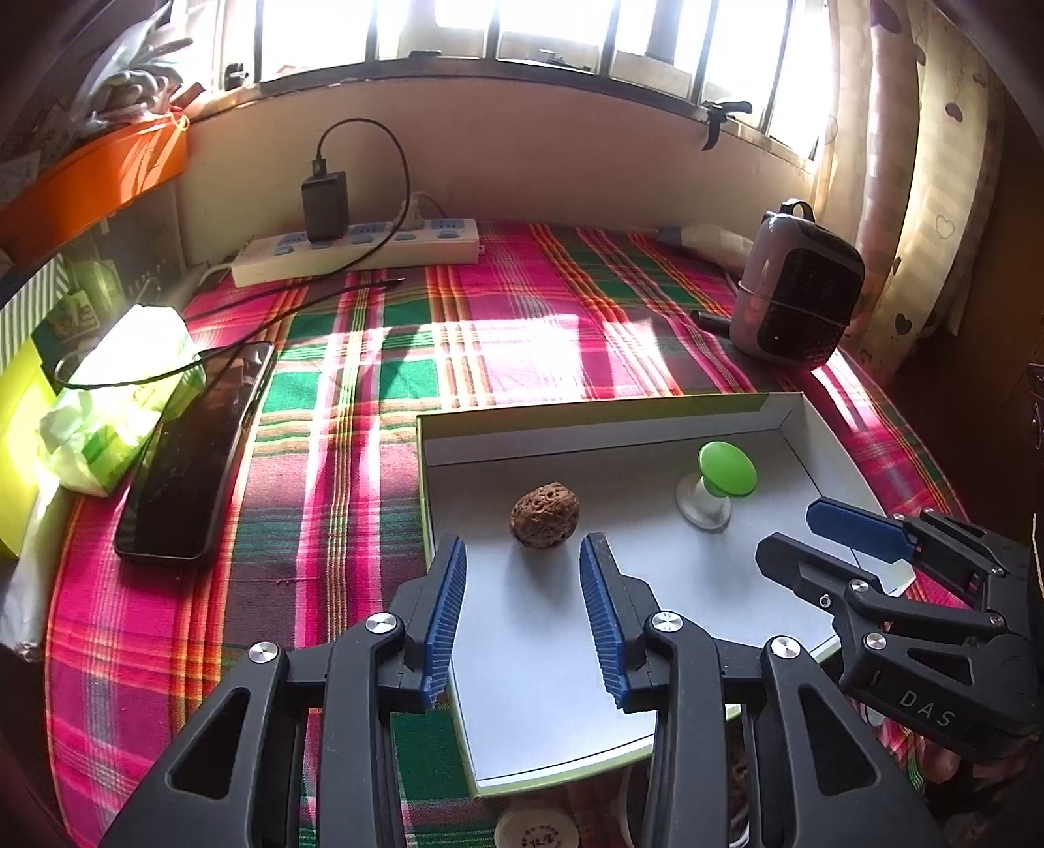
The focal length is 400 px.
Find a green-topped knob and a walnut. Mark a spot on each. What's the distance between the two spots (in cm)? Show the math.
Green-topped knob: pixel (725, 470), depth ≈ 17.3 cm
Walnut: pixel (545, 514), depth ≈ 15.2 cm
Difference across the image ≈ 8.8 cm
Depth difference = 17.3 - 15.2 = 2.1 cm
Distance = √(difference across the image² + depth difference²) = √(8.8² + 2.1²) = 9.0 cm
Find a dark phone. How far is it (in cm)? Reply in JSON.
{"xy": [195, 456], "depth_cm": 17.4}
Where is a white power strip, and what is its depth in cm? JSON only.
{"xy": [355, 251], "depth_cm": 32.4}
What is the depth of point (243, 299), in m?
0.30
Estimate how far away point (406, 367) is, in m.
0.24
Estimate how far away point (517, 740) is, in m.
0.12
